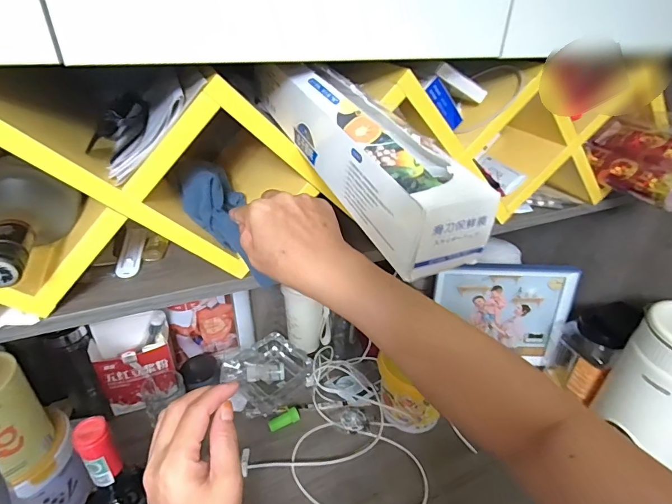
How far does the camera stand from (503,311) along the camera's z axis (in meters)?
0.803

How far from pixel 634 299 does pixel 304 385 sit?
629 mm

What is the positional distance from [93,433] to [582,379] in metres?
0.765

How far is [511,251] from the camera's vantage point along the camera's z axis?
2.990ft

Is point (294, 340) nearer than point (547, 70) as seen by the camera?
No

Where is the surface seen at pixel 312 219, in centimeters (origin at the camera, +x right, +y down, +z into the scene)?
(-2.0, -2.7, 33.0)

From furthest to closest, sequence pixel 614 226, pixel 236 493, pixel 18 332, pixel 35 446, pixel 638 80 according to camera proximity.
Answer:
pixel 614 226 → pixel 638 80 → pixel 35 446 → pixel 18 332 → pixel 236 493

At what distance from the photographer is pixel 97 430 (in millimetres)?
354

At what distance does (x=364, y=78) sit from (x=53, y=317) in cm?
39.5

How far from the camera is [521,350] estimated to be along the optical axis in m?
0.853

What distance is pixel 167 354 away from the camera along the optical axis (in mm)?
694

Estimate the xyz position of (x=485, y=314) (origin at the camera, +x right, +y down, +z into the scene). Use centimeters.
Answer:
(30.5, 12.8, 80.4)

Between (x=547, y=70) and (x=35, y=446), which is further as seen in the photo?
(x=547, y=70)

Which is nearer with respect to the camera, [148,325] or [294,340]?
[148,325]

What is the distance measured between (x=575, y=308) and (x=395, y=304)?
0.644m

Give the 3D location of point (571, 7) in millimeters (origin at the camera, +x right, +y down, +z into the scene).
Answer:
(445, -463, 744)

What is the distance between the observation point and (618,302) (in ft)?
2.383

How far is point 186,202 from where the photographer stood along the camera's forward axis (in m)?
0.415

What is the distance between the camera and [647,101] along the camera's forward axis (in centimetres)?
54.7

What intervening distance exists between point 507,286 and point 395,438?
36.0cm

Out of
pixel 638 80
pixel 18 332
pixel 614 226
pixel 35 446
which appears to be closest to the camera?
pixel 18 332

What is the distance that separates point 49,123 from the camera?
0.330 m

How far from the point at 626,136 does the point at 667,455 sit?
1.684 ft
